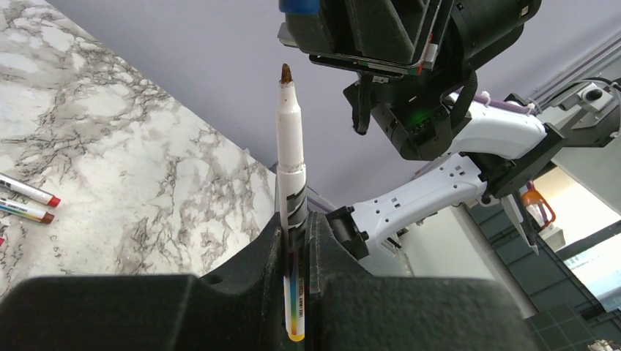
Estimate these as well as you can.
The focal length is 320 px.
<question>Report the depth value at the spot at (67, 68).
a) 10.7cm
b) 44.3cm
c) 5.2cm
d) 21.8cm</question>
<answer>b</answer>
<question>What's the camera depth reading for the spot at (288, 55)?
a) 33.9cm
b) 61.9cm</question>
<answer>b</answer>
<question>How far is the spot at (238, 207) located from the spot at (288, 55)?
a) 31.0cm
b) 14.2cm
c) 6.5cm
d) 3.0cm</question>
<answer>a</answer>
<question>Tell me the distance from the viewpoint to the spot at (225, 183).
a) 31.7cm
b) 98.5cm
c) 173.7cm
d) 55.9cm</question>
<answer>d</answer>
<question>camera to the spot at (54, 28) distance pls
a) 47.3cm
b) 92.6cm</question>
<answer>a</answer>
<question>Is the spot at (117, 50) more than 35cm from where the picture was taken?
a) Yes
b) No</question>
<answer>a</answer>
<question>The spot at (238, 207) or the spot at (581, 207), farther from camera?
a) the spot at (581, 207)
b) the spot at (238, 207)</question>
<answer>a</answer>
